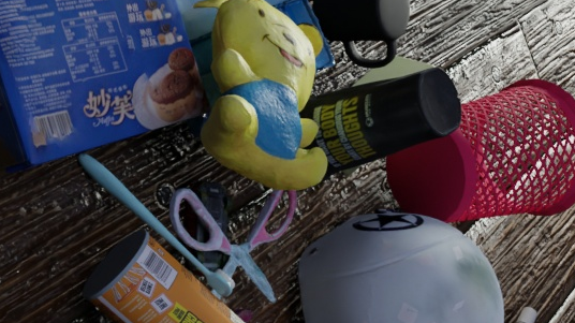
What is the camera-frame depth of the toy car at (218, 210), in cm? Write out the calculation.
Opposite edges: (213, 181), (210, 270)
Real span across the line of sight: about 8.4 cm
Apparent span = sqrt((213 - 210)^2 + (270 - 181)^2) = 89 px
Focal length: about 980 px
Depth = focal length * real span / apparent span = 980 * 8.4 / 89 = 92.5 cm
